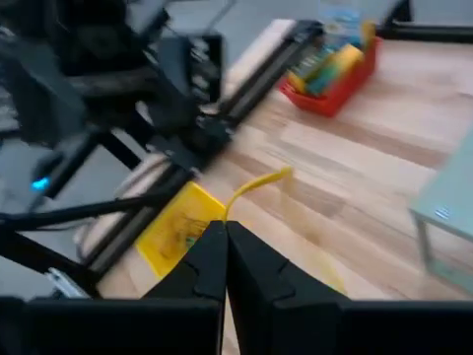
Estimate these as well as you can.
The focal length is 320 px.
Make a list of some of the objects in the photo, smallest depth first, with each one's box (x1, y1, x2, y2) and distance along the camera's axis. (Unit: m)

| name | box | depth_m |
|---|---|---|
| clear plastic bottle | [319, 0, 363, 50] | 0.526 |
| red plastic basket | [280, 37, 382, 117] | 0.535 |

